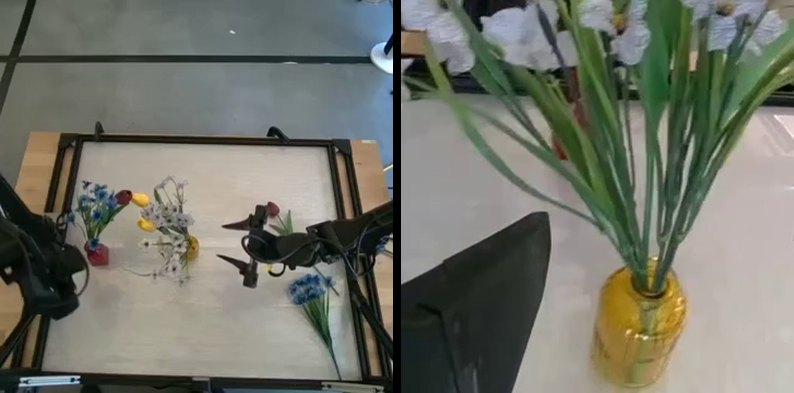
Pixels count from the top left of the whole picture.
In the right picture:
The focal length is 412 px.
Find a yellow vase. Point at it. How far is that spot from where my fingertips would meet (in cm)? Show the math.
Where the fingertips would meet: at (671, 233), depth: about 10.9 cm
Yellow vase: at (639, 325), depth: about 26.1 cm
Ahead = object depth - fingertip depth = 26.1 - 10.9 = 15.2 cm
Right of the fingertips: about -0.5 cm
Down from the fingertips: about 8.5 cm
Straight-line distance = sqrt(ahead^2 + right^2 + down^2) = sqrt(15.2^2 + (-0.5)^2 + 8.5^2) = 17.4 cm
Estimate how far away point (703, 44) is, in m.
0.177
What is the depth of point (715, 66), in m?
0.183
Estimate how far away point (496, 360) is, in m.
0.075
